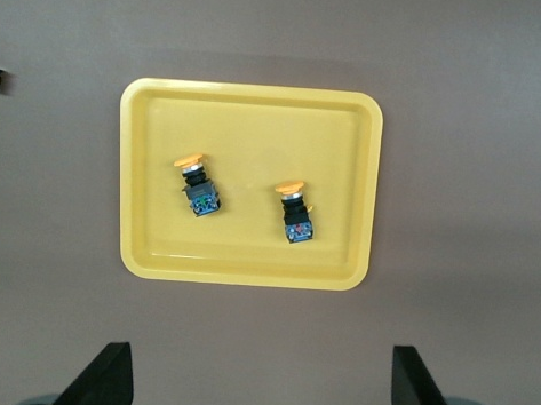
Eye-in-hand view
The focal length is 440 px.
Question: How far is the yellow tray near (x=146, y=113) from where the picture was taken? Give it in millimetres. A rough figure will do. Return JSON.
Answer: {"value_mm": 596}

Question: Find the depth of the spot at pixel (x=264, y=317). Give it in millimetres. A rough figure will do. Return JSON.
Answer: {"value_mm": 645}

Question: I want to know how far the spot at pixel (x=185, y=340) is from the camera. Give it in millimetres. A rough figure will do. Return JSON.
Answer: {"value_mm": 659}

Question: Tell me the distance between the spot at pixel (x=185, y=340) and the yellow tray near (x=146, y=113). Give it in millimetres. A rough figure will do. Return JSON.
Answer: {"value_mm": 328}

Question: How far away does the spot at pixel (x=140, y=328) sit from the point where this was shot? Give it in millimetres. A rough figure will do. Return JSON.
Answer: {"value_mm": 659}

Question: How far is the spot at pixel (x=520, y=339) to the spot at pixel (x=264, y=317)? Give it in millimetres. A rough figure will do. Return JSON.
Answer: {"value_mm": 378}

